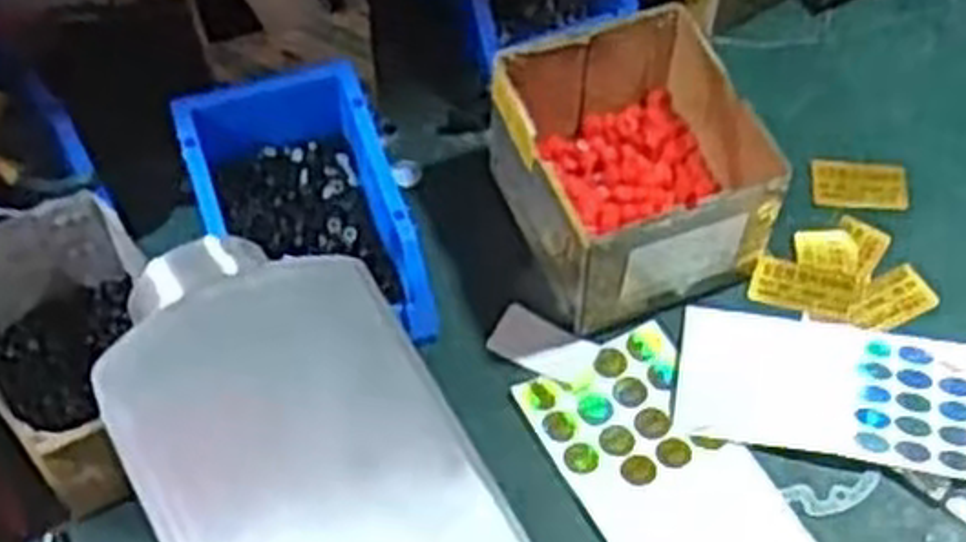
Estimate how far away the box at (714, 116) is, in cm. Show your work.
Endpoints: (581, 28), (686, 300)
Real size ≈ 18.1 cm
Size in pixels = √((686 - 581)² + (300 - 28)²) = 292 px
Focal length ≈ 1340 px
Distance = focal length · real size / size in pixels = 1340 · 18.1 / 292 = 83.1 cm
